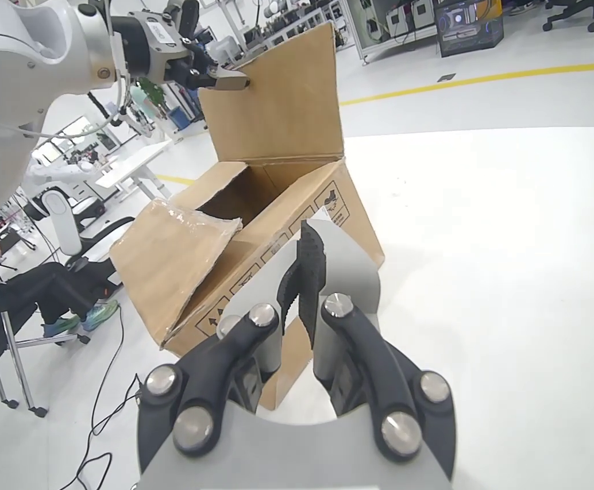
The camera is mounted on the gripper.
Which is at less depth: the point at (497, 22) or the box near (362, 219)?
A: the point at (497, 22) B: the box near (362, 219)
B
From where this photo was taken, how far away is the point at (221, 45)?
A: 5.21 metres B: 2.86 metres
A
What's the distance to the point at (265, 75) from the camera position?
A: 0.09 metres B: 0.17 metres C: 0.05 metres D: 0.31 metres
D
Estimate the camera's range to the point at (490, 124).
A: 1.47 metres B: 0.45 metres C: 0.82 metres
A
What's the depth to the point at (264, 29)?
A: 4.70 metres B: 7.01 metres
A
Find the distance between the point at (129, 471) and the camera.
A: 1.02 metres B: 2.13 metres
A
